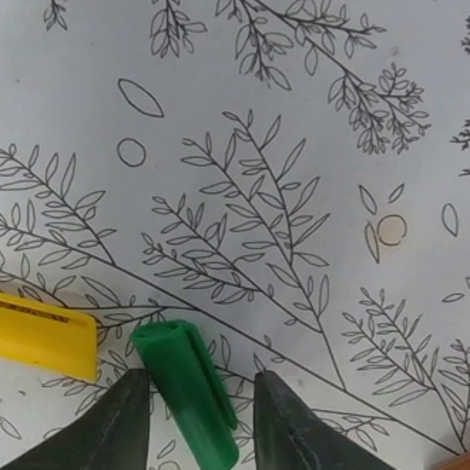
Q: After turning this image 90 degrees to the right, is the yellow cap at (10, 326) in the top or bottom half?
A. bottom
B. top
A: B.
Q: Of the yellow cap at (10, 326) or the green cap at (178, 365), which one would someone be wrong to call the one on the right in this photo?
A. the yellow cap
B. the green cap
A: A.
